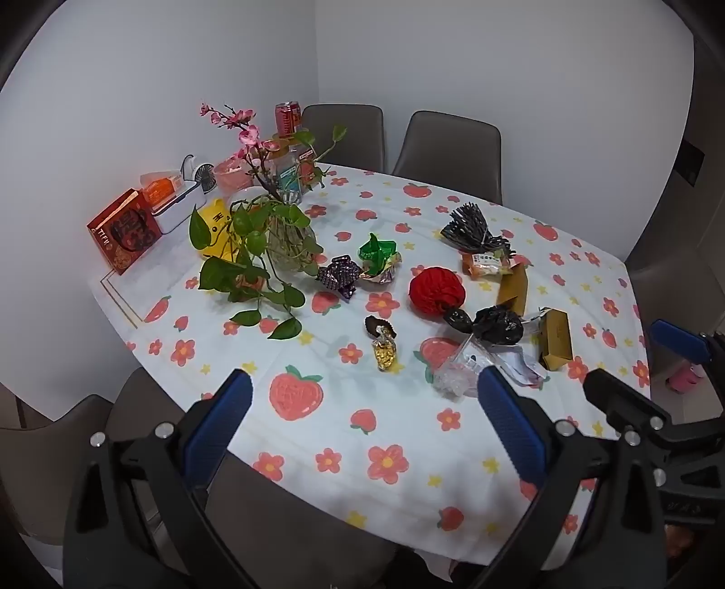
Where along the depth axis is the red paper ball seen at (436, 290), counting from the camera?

40.5 cm

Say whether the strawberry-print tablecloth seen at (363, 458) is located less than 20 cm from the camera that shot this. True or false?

false

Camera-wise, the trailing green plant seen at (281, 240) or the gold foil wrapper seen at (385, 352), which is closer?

the gold foil wrapper

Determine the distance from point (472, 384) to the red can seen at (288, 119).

67.5 cm

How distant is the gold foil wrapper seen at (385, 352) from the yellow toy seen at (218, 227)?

40.5 cm

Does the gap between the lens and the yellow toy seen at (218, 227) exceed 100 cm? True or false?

false

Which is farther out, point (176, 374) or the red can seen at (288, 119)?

the red can seen at (288, 119)

